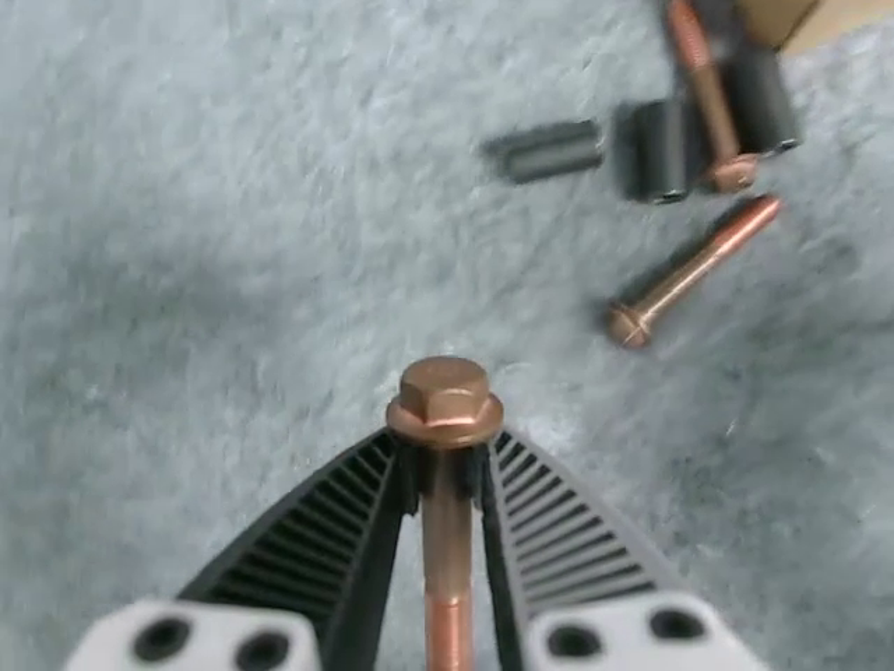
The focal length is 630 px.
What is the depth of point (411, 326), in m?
0.248
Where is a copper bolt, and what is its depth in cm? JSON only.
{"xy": [632, 322], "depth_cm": 22.5}
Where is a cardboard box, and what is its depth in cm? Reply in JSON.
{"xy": [792, 27], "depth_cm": 20.4}
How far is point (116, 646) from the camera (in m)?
0.070
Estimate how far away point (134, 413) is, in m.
0.265
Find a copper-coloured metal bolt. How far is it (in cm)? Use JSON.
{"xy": [734, 168], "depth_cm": 21.9}
